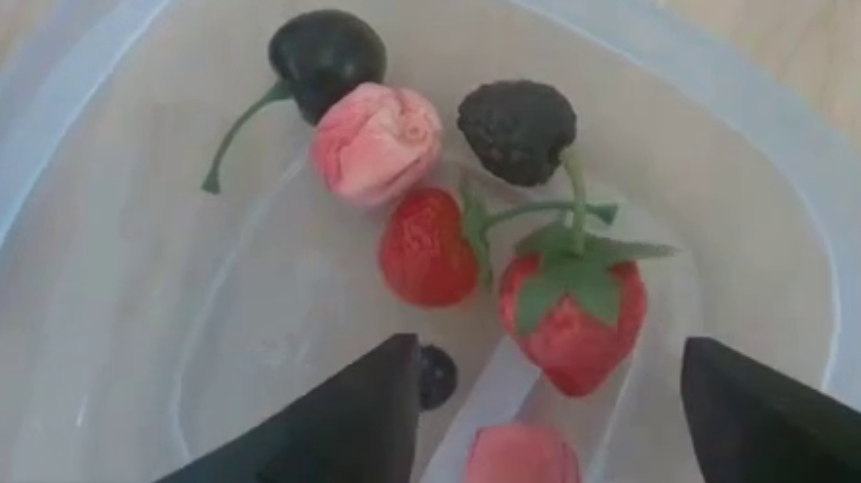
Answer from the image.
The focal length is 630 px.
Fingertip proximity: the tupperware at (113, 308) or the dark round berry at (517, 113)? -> The dark round berry.
